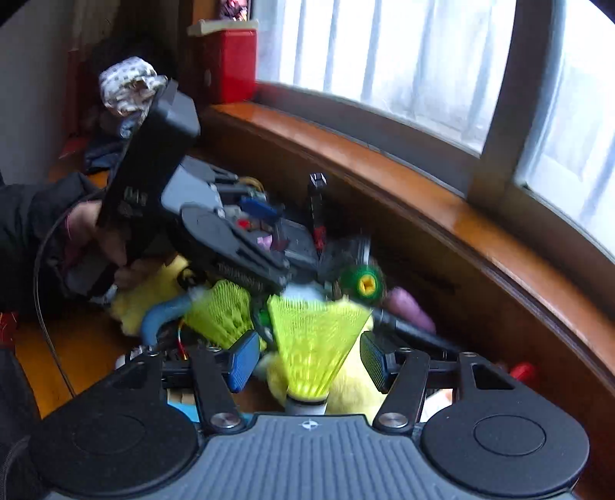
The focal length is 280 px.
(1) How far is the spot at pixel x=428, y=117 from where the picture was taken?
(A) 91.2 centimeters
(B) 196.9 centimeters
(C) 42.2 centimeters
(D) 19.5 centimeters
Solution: C
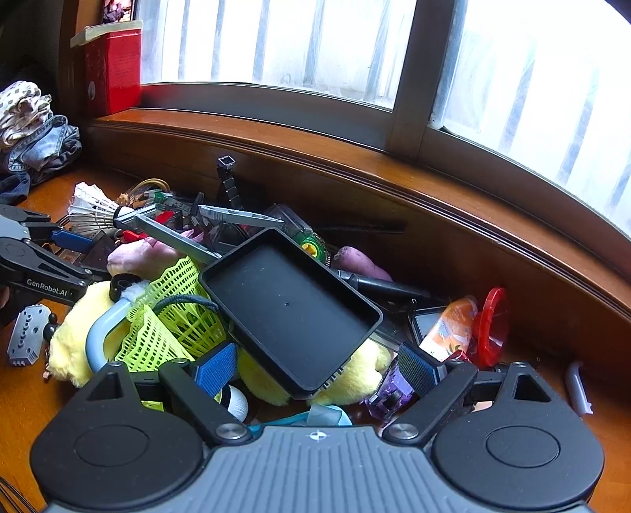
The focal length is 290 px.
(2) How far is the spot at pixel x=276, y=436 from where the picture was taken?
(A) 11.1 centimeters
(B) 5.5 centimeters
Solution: B
